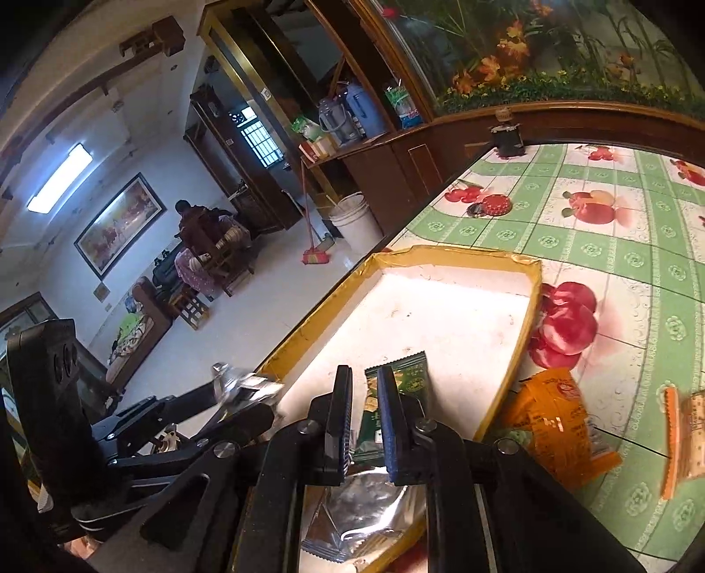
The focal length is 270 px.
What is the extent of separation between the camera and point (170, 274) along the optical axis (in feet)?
11.586

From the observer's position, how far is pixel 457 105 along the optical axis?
3.180 feet

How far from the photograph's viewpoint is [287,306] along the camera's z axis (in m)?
2.041

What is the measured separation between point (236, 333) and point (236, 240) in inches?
52.15

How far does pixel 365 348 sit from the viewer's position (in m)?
0.248

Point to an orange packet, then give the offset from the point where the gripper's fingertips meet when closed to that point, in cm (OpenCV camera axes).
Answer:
(555,423), offset (10.2, 2.7, -2.4)

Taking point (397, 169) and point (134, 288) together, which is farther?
point (134, 288)

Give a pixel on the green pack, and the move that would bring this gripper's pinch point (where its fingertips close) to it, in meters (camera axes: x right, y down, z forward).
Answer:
(414, 375), offset (0.039, 0.015, 0.061)

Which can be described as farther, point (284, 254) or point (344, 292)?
point (284, 254)

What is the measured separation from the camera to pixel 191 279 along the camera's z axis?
2837mm

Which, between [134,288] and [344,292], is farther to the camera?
[134,288]

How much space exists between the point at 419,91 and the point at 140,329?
4.687 m

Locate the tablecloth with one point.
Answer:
(617, 256)

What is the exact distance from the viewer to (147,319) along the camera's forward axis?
3373mm

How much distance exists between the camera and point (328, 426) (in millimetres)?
80

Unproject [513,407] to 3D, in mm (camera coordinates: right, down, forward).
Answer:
(96, 65, 142)

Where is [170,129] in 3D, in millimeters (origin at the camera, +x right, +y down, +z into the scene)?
(-3330, -3067, 3141)

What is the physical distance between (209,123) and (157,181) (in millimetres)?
1724

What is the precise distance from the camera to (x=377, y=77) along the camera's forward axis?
1089mm

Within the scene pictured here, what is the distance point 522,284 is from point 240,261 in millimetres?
3363
